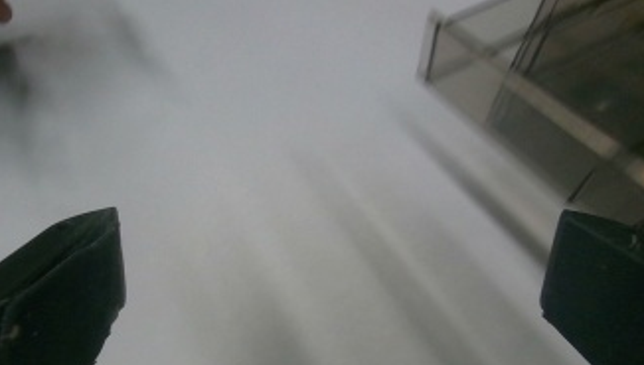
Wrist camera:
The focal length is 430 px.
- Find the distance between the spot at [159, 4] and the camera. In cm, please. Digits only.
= 35.6
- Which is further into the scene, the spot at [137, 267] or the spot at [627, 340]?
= spot at [137, 267]
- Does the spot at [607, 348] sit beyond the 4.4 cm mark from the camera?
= yes
